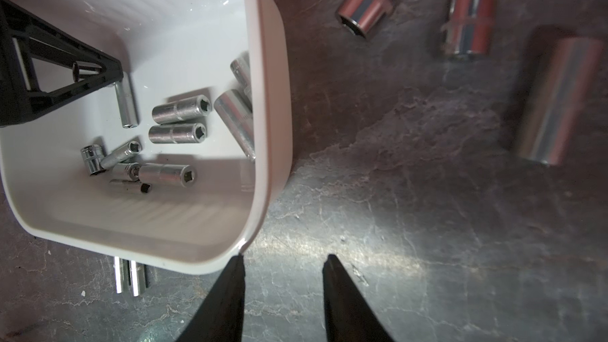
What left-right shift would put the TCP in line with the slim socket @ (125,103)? 14.0 cm left
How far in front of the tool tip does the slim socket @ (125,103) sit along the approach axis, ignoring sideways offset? 13.3 cm
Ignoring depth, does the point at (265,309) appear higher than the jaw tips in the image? no
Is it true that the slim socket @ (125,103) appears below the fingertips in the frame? no
